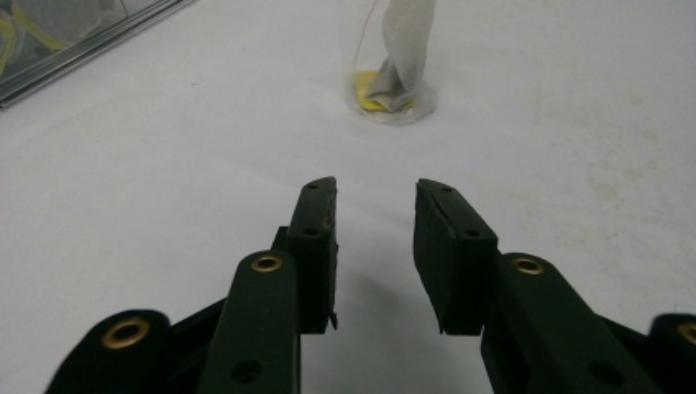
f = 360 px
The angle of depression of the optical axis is 51°.
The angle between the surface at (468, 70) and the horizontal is 0°.
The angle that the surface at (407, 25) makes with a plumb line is 2°.
